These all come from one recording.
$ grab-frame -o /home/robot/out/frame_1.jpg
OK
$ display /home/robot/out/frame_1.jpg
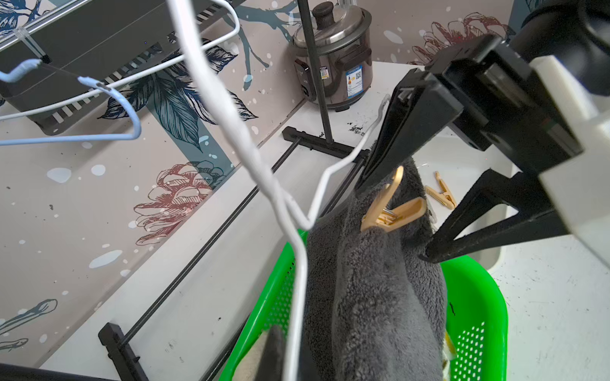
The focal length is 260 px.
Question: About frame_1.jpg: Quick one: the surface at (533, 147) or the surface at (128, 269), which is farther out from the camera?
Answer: Looks like the surface at (128, 269).

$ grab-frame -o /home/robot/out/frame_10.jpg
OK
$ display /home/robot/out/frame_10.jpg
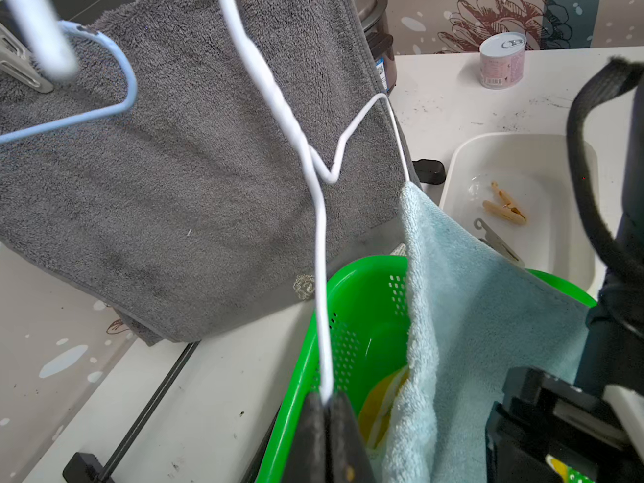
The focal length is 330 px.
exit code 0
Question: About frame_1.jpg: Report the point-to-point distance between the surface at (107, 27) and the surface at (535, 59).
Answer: Estimated: 54.3 cm.

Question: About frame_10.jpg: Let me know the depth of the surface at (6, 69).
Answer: The surface at (6, 69) sits about 23.0 cm away.

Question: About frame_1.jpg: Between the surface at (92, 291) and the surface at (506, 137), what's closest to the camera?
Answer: The surface at (506, 137) is in front.

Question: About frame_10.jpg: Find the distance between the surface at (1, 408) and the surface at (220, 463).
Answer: 35.4 cm or so.

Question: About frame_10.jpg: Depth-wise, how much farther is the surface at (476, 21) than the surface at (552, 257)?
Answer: Estimated 30.2 cm.

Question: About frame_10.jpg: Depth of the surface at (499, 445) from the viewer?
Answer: 14.1 cm from the camera.

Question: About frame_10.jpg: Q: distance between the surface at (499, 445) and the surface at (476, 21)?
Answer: Roughly 82.7 cm in a straight line.

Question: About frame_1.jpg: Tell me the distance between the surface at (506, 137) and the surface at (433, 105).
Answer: About 4.1 cm.

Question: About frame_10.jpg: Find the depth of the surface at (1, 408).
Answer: Depth: 49.7 cm.

